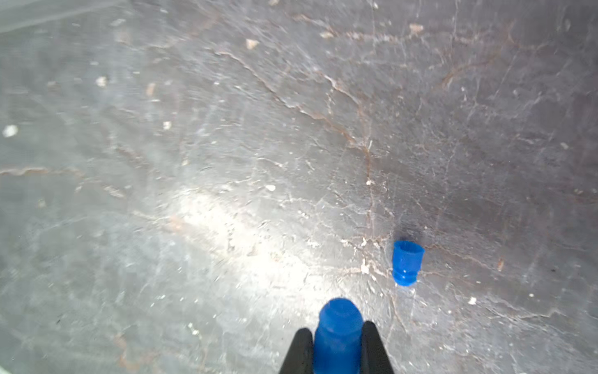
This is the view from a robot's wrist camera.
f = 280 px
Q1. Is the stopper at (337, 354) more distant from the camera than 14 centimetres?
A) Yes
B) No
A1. B

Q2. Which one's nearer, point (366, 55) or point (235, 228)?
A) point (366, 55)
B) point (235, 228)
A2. A

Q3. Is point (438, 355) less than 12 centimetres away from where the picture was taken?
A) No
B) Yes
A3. A

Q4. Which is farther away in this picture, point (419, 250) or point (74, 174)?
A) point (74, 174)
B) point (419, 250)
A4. A

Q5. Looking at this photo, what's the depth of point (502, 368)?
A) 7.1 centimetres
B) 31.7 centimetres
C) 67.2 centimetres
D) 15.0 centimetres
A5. D

